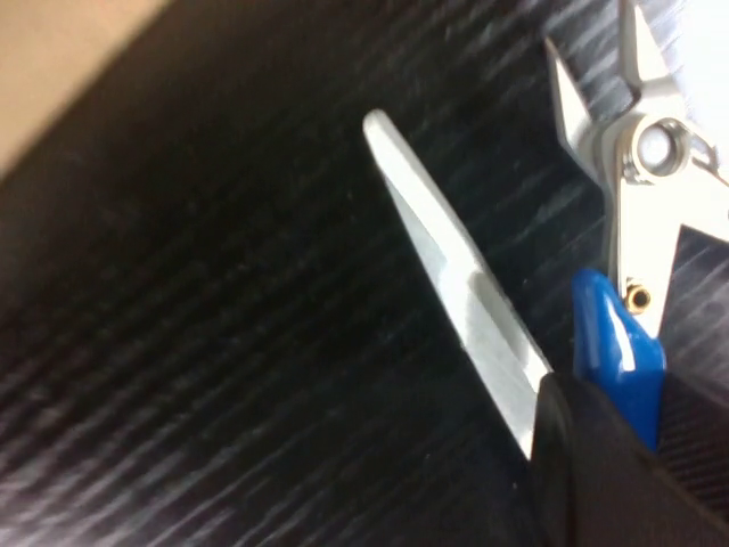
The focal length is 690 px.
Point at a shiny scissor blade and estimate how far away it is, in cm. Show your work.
Location: (509, 364)
Edge pixels: (437, 292), (485, 264)
Size in the image = √((485 − 437)² + (292 − 264)²) = 56 px
Physical size ≈ 1.1 cm
Distance = focal length × physical size / size in the image = 690 × 1.1 / 56 = 13.6 cm
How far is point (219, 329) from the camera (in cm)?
13.2
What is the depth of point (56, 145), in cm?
11.9
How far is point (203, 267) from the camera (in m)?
0.128
